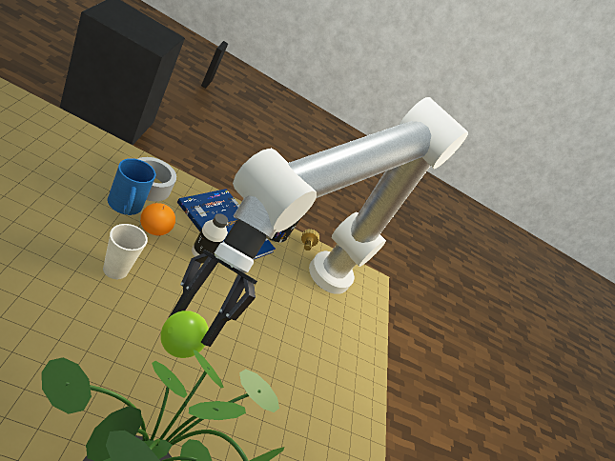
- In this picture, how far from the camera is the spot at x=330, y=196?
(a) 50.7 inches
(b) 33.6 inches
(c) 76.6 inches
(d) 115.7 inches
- (d)
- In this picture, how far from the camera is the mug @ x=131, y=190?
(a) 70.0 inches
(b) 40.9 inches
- (b)
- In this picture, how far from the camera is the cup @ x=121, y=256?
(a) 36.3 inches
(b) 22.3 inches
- (a)
